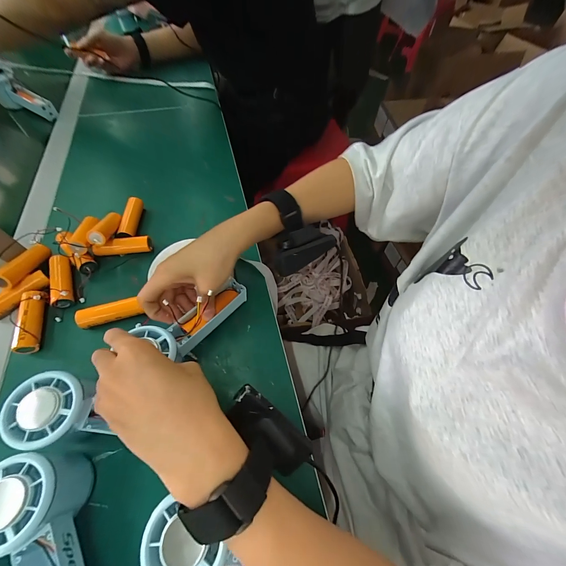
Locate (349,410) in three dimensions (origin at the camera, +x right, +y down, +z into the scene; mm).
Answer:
(92, 177, 359)

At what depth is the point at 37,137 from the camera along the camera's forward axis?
0.625 meters

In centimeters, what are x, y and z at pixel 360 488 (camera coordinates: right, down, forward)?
(10.6, 28.0, 35.2)

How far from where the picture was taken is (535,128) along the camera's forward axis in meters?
0.165

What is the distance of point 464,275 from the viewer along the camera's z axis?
0.196 m

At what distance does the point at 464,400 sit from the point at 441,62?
52.34 inches

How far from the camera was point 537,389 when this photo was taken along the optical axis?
14.0 centimetres

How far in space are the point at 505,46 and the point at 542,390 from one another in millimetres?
2343

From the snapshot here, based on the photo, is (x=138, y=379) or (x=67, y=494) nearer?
(x=138, y=379)

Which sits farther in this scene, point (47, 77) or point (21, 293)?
point (47, 77)

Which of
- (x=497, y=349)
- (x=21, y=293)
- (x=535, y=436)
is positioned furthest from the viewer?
(x=21, y=293)

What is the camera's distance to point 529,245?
170mm

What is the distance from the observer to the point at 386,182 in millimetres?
295

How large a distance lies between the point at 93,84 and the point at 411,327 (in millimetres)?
904

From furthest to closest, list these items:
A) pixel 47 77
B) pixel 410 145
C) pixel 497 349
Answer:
1. pixel 47 77
2. pixel 410 145
3. pixel 497 349

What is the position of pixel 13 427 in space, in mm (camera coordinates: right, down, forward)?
(-213, 114, 204)

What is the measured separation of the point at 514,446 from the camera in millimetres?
147

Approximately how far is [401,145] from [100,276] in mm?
394

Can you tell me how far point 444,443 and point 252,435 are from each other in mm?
130

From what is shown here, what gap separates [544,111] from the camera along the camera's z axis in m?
0.162

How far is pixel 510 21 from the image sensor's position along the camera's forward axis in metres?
1.728

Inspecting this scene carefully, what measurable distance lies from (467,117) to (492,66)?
130.7cm

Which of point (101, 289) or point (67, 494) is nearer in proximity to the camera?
point (67, 494)
